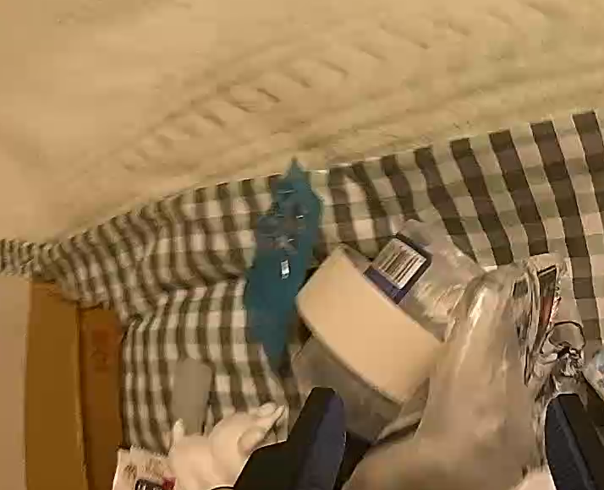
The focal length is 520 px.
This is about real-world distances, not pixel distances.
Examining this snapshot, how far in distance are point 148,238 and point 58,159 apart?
151 mm

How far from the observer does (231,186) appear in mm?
297

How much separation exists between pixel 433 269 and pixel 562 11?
0.14 meters

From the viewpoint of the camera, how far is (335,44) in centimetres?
26.3

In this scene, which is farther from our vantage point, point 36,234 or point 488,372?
point 36,234

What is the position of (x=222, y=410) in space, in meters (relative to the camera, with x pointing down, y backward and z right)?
(0.097, -0.302, -0.051)

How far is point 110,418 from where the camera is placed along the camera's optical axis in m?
0.33

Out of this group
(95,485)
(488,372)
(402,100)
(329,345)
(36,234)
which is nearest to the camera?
(488,372)

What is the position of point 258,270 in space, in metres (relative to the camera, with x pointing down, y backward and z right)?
(0.014, -0.281, -0.024)

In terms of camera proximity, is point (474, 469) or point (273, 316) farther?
point (273, 316)

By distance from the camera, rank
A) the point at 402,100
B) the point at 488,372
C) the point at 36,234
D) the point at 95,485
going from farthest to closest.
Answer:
the point at 36,234 → the point at 95,485 → the point at 402,100 → the point at 488,372

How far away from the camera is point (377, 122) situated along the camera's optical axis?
245mm

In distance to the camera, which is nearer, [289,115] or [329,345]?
[329,345]

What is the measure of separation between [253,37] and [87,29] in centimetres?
26.4

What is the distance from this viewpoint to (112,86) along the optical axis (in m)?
0.40

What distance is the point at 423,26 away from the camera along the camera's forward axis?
23.9cm

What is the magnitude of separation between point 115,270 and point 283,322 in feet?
0.56

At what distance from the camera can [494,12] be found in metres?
0.22

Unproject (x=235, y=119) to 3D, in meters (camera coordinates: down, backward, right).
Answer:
(-0.072, -0.296, -0.041)

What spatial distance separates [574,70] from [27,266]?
42.6 centimetres

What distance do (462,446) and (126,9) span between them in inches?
18.26

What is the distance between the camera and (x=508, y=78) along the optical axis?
212mm

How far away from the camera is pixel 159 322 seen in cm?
33.7
